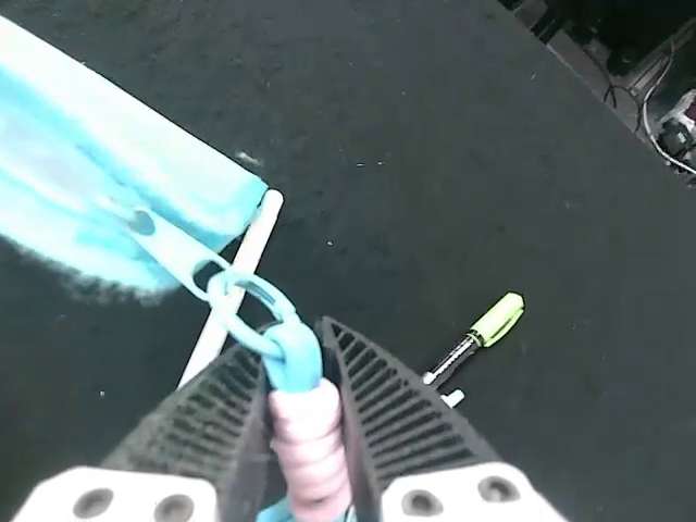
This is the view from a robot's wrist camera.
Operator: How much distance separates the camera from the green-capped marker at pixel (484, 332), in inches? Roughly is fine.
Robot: 11 in
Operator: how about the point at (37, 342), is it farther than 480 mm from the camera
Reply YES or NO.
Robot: NO
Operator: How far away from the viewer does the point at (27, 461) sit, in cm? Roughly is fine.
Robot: 23 cm
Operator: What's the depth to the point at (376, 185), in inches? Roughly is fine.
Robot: 12 in
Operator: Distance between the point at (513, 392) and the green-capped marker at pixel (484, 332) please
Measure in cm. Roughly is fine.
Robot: 4 cm
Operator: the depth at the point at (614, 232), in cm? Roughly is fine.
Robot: 34 cm
